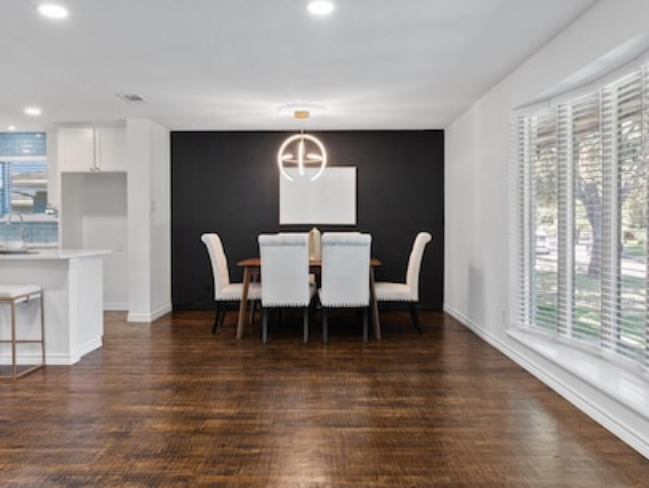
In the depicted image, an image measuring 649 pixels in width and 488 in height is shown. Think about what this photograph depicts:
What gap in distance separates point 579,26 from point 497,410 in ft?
7.54

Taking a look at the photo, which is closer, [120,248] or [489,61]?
[489,61]

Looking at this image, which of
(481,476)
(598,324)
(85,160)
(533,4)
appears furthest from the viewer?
(85,160)

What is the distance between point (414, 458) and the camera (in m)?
2.82

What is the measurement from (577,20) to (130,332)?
4.93 metres

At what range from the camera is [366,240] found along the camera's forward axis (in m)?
5.46

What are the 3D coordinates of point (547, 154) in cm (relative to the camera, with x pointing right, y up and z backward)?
(167, 67, -448)

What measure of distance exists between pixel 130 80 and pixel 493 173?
3265mm

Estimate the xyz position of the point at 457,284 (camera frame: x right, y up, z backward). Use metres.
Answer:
(1.54, -0.46, -6.94)

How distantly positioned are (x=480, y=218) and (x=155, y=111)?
3553 mm

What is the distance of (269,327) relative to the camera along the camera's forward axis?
660 cm

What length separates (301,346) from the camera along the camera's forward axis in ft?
18.1

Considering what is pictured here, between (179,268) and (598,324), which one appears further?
(179,268)

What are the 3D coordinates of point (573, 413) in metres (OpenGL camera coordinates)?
(1.43, -0.97, -3.47)

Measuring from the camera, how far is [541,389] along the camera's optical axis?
3.98 m

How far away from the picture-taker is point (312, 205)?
25.3 ft

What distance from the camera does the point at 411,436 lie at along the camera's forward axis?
312 centimetres

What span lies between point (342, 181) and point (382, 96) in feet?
7.01

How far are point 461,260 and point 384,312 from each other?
1.38 m

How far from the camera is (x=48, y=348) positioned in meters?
4.76

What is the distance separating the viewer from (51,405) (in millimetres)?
3651

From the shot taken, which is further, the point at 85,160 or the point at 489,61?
the point at 85,160

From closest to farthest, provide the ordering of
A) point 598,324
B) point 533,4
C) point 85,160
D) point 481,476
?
point 481,476 < point 533,4 < point 598,324 < point 85,160
